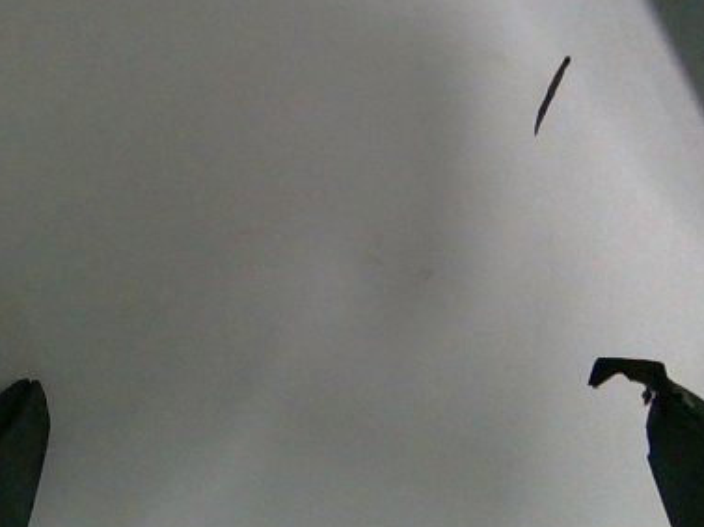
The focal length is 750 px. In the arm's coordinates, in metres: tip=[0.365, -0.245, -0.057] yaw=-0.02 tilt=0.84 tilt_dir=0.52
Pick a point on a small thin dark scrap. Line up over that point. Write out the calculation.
Small thin dark scrap: at (559, 71)
Where the gripper would land: (201, 343)
Error right in the picture ≈ 0.106 m
Error up in the picture ≈ 0.051 m
Picture right, in the arm's axes = (cos(yaw), sin(yaw)) = (cos(-0.02), sin(-0.02)) = (1.000, -0.020)
Picture up, in the arm's axes = (-sin(yaw), cos(yaw)) = (0.020, 1.000)
Move = error right * picture right + error up * picture up = 0.106 * (1.000, -0.020) + 0.051 * (0.020, 1.000) = (0.107, 0.049) m
Target = tip + move = (0.365, -0.245) + (0.107, 0.049) = (0.472, -0.196) m
Distance to move = sqrt(0.107^2 + 0.049^2) = 0.118 m
Already lined up (within 0.02 m)? 0.118 >= 0.02, so no
